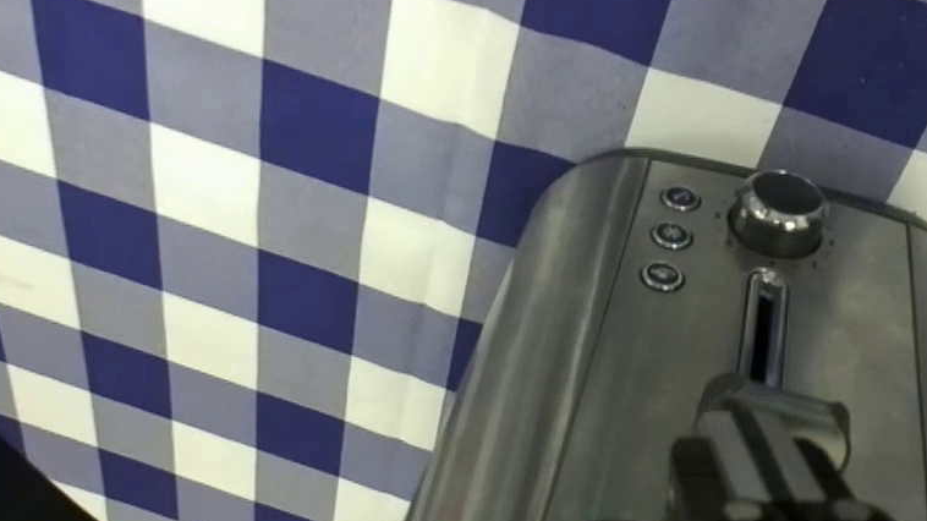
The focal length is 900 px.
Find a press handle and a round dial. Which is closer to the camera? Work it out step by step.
Press handle: at (783, 400), depth: about 17.7 cm
Round dial: at (778, 213), depth: about 24.3 cm
Comparison: 17.7 < 24.3
Closer to the camera: press handle
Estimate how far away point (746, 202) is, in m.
0.25
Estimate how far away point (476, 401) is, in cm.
22.1
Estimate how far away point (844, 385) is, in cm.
21.2
